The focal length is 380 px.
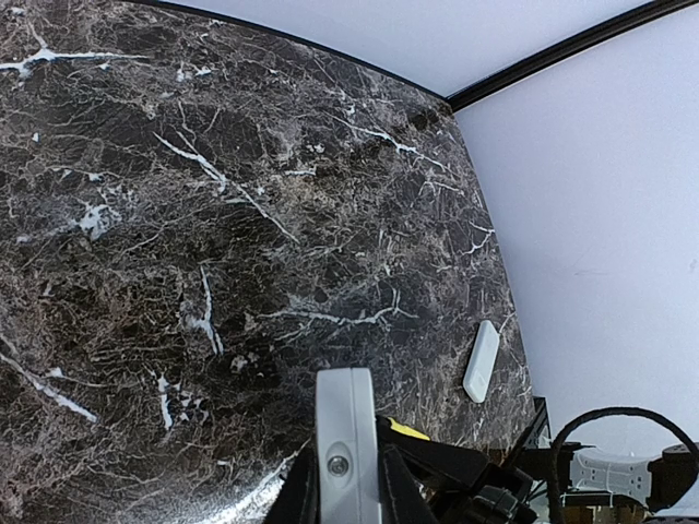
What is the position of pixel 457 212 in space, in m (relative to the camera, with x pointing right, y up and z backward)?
(0.202, 0.088, -0.624)

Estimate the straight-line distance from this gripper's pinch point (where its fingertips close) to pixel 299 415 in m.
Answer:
0.24

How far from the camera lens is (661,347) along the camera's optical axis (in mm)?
552

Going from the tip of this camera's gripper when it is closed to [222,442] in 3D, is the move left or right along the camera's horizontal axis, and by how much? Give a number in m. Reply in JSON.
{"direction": "left", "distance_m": 0.094}

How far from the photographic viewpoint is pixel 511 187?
763 millimetres

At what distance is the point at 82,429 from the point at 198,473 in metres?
0.09

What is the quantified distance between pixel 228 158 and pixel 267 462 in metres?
0.27

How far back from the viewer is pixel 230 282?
0.992 ft

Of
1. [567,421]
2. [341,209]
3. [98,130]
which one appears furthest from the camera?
[567,421]

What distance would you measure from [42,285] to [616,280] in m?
0.87

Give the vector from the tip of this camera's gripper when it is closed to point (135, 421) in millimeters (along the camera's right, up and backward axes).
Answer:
(-145, -57, -127)

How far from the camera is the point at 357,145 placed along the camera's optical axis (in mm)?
472

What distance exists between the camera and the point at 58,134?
220 mm

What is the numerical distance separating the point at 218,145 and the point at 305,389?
0.779ft

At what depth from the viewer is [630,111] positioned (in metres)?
0.55

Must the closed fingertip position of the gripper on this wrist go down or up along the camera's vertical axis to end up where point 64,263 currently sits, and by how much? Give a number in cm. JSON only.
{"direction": "up", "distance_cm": 5.4}

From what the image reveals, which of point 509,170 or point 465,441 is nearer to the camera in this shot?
point 465,441

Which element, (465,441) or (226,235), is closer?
(226,235)

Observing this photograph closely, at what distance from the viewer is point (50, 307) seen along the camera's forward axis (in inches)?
7.80

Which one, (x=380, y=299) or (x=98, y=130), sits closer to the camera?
(x=98, y=130)

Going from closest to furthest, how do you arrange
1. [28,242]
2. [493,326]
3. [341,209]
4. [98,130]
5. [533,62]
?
[28,242], [98,130], [341,209], [493,326], [533,62]

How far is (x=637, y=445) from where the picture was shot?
0.59 m

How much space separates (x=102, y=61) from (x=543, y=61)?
2.608 feet

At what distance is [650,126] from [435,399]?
2.178 ft

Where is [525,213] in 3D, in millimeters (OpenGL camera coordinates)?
(407, 110, -749)

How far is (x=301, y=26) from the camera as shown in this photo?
456 mm

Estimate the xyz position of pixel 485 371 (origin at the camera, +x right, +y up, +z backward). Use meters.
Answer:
(0.223, -0.166, -0.530)
